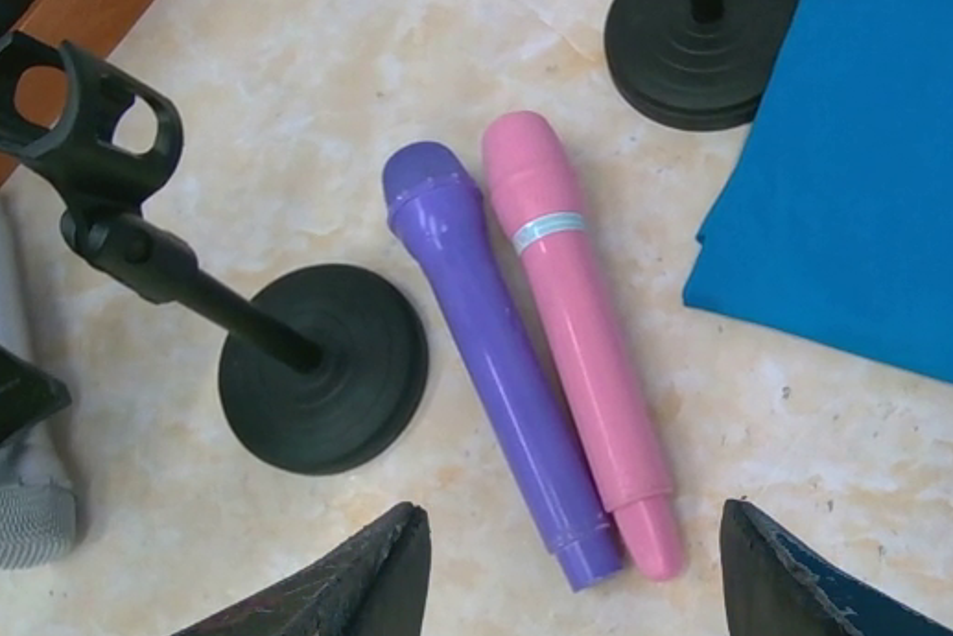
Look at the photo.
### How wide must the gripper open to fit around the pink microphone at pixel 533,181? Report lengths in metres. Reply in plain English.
I'd say 0.034 metres.

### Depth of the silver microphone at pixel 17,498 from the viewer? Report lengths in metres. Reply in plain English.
The depth is 0.387 metres.

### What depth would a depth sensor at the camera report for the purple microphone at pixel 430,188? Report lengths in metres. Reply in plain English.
The depth is 0.383 metres.

